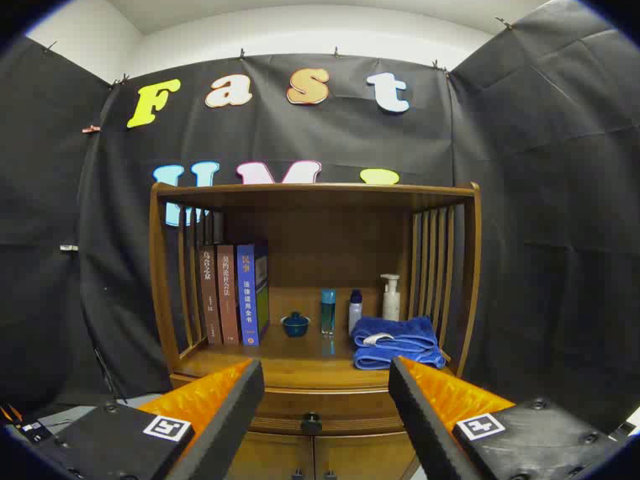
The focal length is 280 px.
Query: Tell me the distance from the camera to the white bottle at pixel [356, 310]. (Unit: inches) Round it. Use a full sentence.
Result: The white bottle at pixel [356, 310] sits 27 inches from the camera.
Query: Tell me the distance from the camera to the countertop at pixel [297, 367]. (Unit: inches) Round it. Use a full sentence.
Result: The countertop at pixel [297, 367] sits 19 inches from the camera.
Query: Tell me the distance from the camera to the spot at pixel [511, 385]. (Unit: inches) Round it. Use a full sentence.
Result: The spot at pixel [511, 385] sits 28 inches from the camera.
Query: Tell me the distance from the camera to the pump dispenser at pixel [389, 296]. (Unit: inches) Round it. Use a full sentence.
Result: The pump dispenser at pixel [389, 296] sits 27 inches from the camera.
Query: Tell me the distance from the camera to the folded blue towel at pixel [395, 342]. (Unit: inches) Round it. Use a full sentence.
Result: The folded blue towel at pixel [395, 342] sits 19 inches from the camera.
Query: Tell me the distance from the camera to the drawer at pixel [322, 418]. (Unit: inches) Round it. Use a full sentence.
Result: The drawer at pixel [322, 418] sits 16 inches from the camera.
